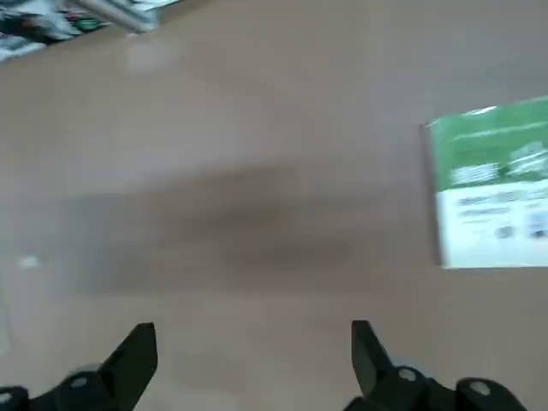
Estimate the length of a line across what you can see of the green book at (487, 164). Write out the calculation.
Physical span: about 24.3 cm
Opposite edges: (487, 107), (487, 268)
Span in pixels = 268 - 107 = 161 px
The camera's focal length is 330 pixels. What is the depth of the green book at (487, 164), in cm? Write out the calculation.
Distance from the camera = focal length * physical span / span in pixels = 330 * 24.3 / 161 = 49.8 cm
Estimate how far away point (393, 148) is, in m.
0.569
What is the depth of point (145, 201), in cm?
76.5
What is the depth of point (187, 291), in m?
0.765
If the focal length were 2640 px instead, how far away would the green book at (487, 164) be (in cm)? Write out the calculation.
Distance from the camera = focal length * physical span / span in pixels = 2640 * 24.3 / 161 = 398.5 cm
